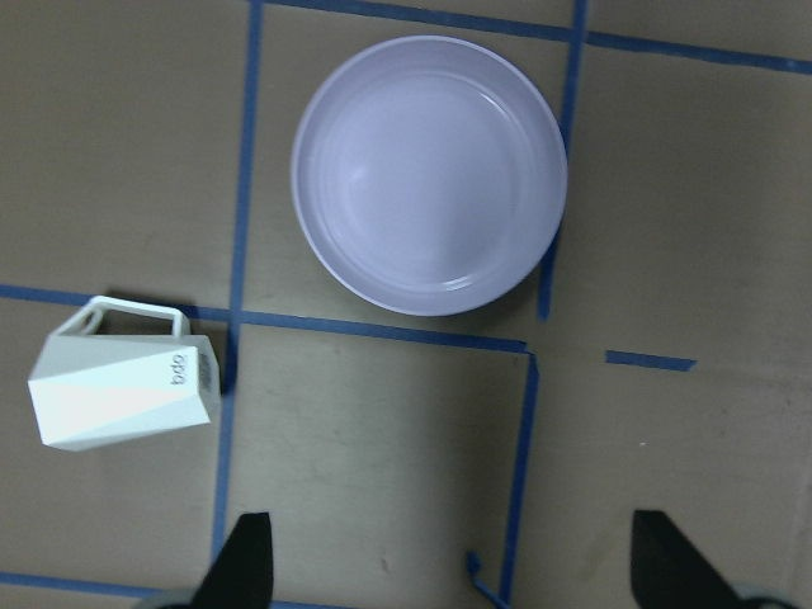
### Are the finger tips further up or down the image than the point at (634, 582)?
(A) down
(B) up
B

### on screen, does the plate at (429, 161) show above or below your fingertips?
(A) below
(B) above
B

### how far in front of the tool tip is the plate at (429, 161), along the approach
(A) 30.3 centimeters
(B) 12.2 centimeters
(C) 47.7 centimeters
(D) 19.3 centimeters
A

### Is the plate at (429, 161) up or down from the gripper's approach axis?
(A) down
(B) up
B

